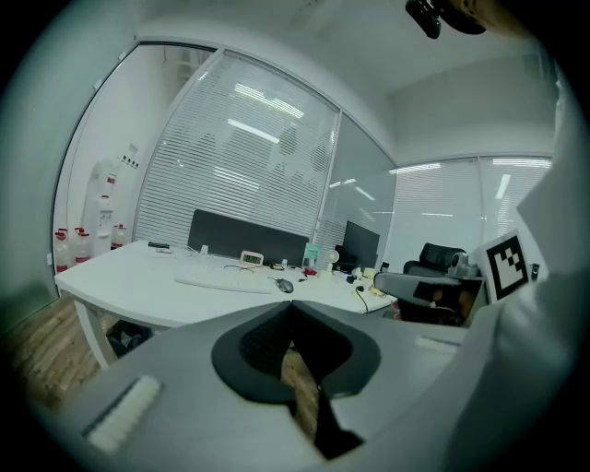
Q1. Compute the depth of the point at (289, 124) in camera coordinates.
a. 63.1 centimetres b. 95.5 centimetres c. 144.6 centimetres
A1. b

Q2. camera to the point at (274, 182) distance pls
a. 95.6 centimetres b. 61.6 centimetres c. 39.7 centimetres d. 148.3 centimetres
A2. a

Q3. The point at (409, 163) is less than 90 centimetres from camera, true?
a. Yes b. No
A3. b

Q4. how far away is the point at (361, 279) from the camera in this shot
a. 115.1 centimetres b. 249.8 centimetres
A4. a

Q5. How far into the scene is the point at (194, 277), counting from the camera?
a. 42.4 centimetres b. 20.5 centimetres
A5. a

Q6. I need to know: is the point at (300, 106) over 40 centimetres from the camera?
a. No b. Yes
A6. b

